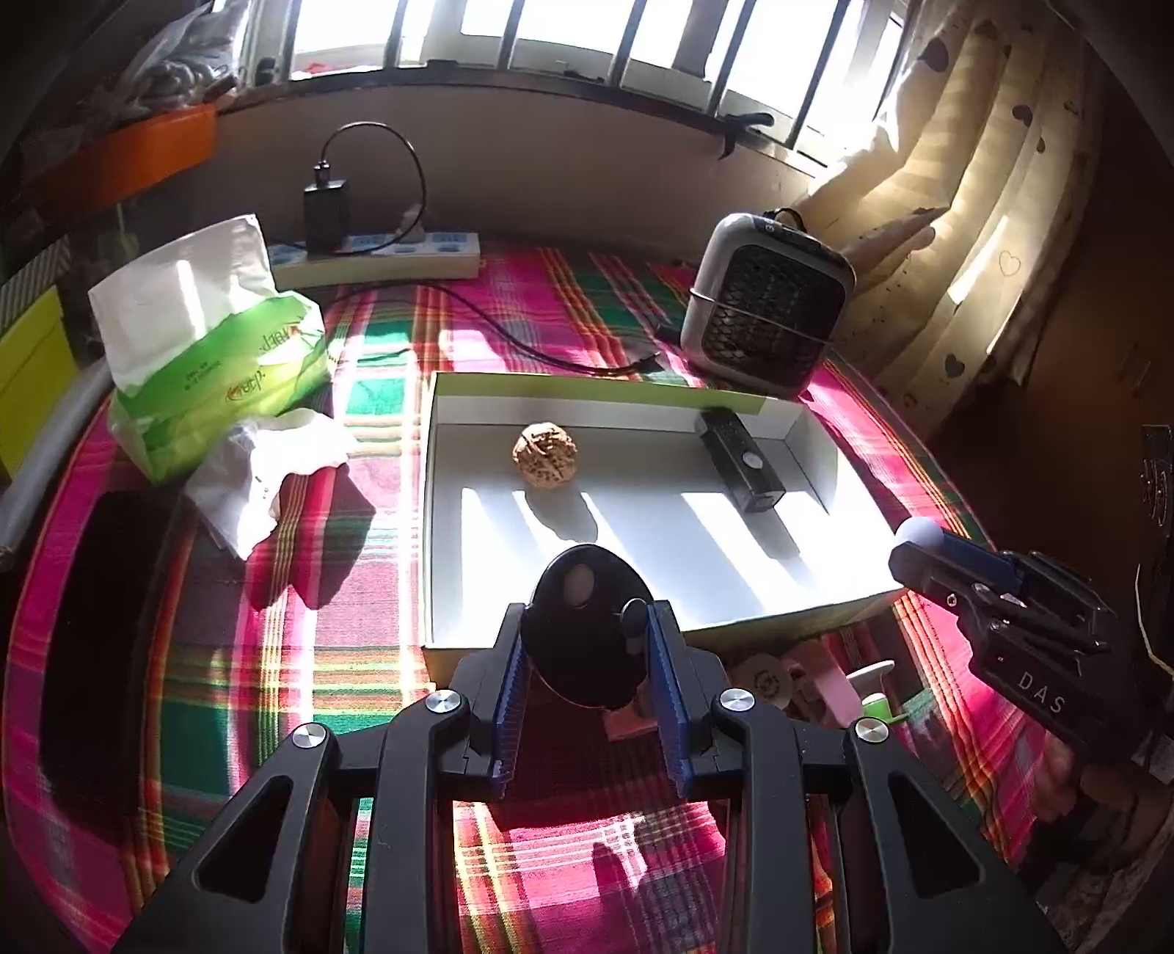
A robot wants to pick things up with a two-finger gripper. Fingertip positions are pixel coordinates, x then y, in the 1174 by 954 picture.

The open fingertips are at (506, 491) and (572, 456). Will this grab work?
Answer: Yes

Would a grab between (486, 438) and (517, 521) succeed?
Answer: No

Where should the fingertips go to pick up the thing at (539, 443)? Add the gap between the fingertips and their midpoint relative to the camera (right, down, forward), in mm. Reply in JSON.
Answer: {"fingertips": [[510, 505], [584, 459]], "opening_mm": 51, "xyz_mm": [-18, -9, 221]}

